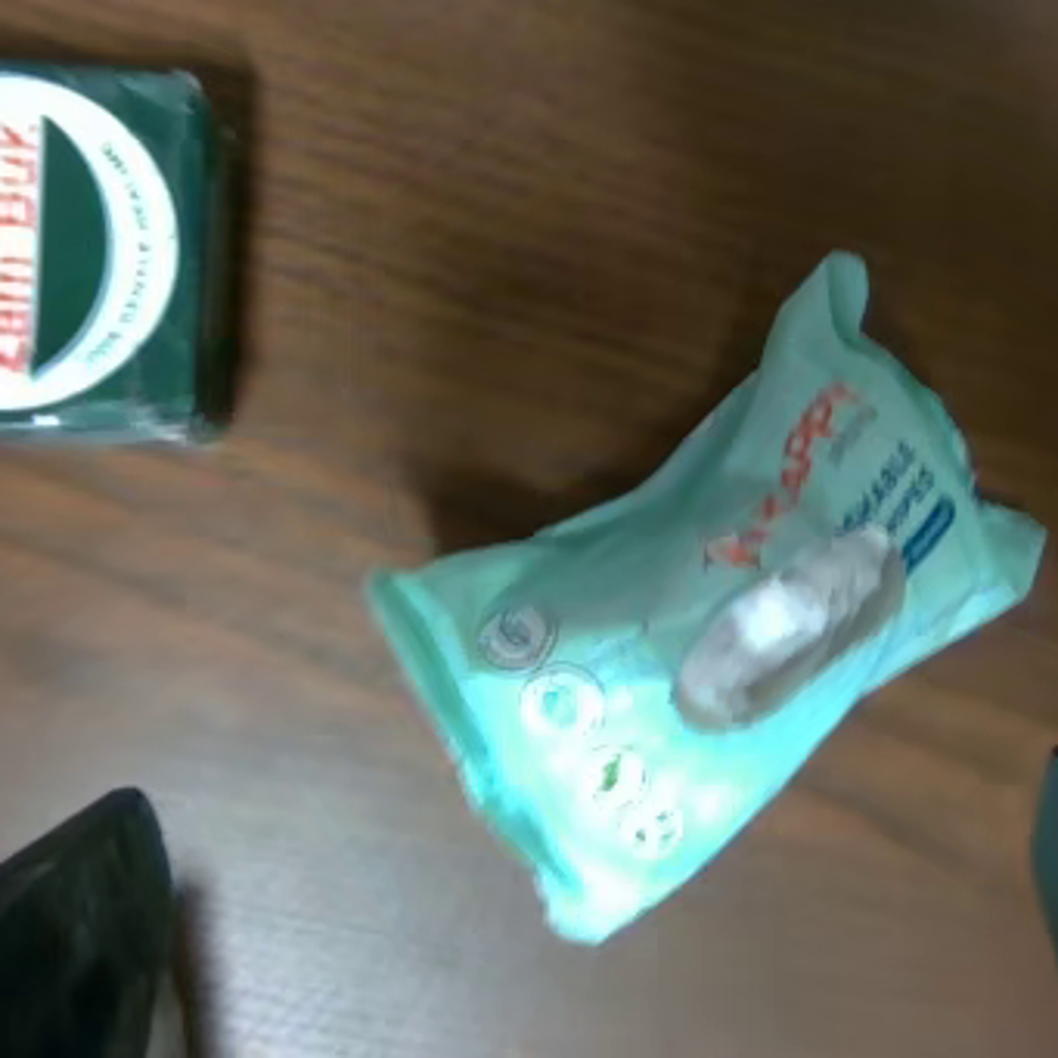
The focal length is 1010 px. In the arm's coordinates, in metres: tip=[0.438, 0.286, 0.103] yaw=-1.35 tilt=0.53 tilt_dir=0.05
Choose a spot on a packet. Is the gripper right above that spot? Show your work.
Packet: pixel (640, 653)
Where the gripper would land: (532, 745)
Gap right in the picture: about 0.018 m
Gap up in the picture: about 0.014 m
Picture right, in the arm's axes = (cos(yaw), sin(yaw)) = (cos(-1.35), sin(-1.35)) = (0.219, -0.976)
Picture up, in the arm's axes = (-sin(yaw), cos(yaw)) = (0.976, 0.219)
Move = gap right * picture right + gap up * picture up = 0.018 * (0.219, -0.976) + 0.014 * (0.976, 0.219) = (0.018, -0.015) m
Goal = tip + move = (0.438, 0.286) + (0.018, -0.015) = (0.456, 0.271) m
Distance to move = sqrt(0.018^2 + (-0.015)^2) = 0.023 m
Lined up (within 0.02 m)? 0.023 >= 0.02, so no
